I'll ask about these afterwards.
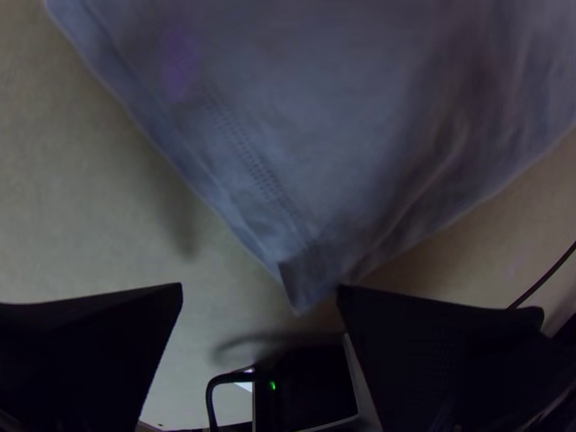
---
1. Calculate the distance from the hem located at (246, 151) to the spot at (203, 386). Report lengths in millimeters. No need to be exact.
185
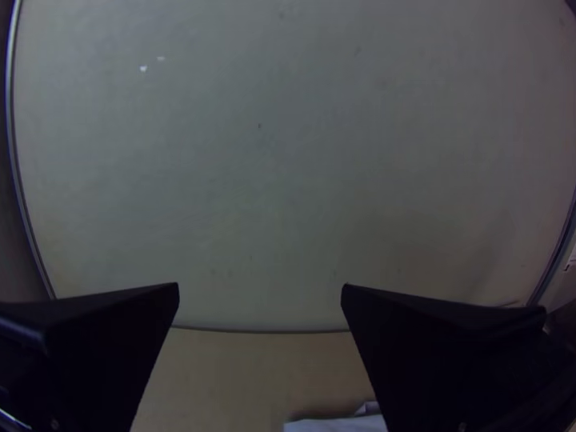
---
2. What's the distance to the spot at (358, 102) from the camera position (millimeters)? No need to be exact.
386
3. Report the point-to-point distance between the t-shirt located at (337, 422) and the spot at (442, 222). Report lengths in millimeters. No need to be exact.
417
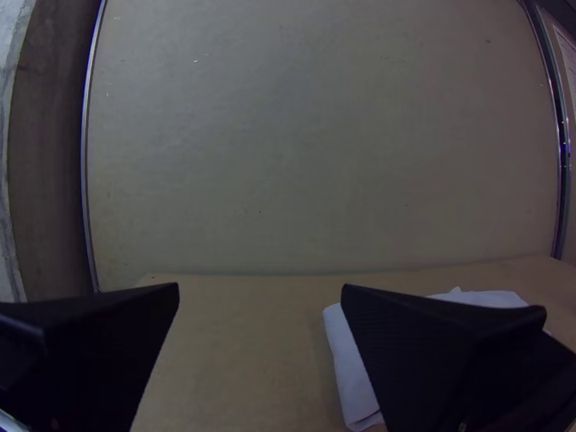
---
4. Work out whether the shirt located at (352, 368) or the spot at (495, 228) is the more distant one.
spot at (495, 228)
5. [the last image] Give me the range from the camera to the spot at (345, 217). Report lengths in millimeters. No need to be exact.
589
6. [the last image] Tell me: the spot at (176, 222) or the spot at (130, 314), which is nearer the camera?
spot at (130, 314)
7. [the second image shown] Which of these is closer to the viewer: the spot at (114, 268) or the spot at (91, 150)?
spot at (91, 150)
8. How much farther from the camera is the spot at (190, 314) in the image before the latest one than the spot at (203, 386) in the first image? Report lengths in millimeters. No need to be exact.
325
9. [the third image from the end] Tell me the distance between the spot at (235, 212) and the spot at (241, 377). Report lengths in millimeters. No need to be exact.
109
